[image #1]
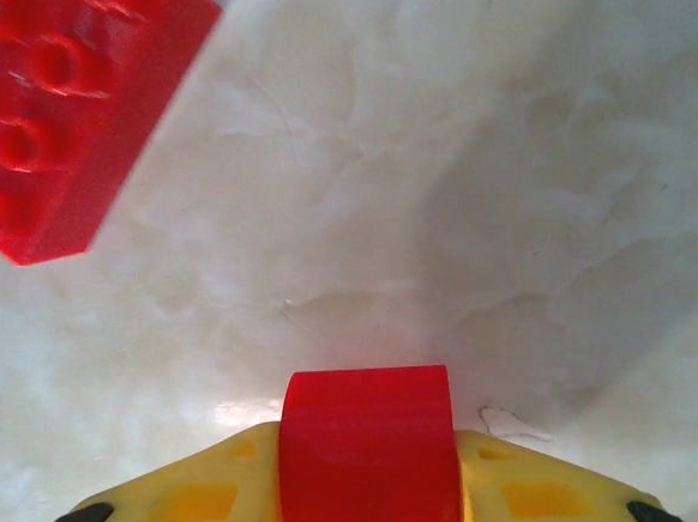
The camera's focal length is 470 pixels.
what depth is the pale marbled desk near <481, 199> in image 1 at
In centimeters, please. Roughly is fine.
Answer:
10 centimeters
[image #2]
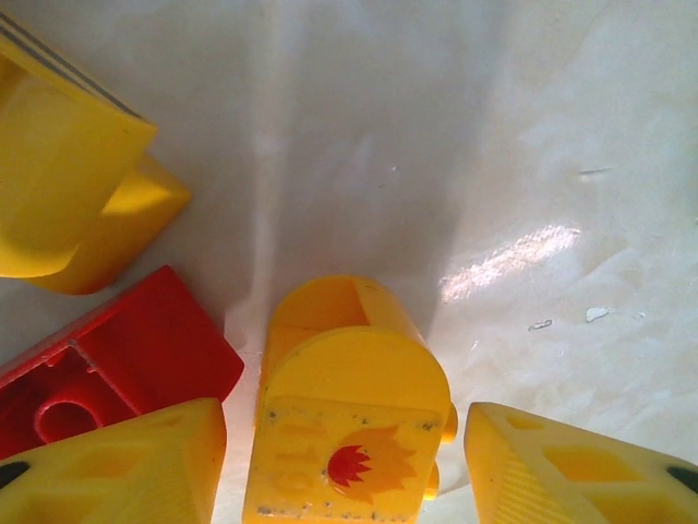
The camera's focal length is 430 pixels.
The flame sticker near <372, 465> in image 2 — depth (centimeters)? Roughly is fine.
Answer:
8 centimeters
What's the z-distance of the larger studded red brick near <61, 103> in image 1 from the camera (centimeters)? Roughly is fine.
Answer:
8 centimeters
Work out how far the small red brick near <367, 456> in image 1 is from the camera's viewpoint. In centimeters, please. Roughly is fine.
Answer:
8 centimeters
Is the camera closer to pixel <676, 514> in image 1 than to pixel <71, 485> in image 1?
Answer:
yes
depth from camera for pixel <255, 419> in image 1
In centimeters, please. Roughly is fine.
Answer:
11 centimeters
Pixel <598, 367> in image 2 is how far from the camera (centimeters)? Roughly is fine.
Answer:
13 centimeters
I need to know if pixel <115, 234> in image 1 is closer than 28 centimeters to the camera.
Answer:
yes
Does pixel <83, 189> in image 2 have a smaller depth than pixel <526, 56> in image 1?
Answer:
yes
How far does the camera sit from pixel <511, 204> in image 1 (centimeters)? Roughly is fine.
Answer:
10 centimeters
